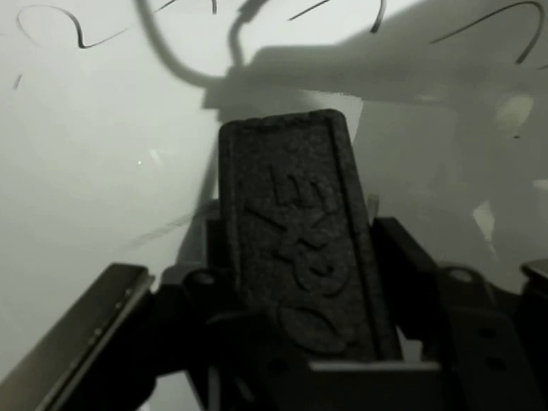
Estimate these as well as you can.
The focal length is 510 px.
Q: Give me the difference in range between pixel [81, 72] and pixel [438, 381], the first being farther.
A: 20 centimeters
Q: Which is the closer of the two, pixel [372, 341] or pixel [449, 62]?
A: Pixel [372, 341]
Q: i need the depth for the black eraser located at [299, 228]
A: 16 centimeters
Q: i need the depth for pixel [401, 381]
A: 10 centimeters
Q: Along the viewing direction, how far away is pixel [172, 149]?
A: 26 centimeters
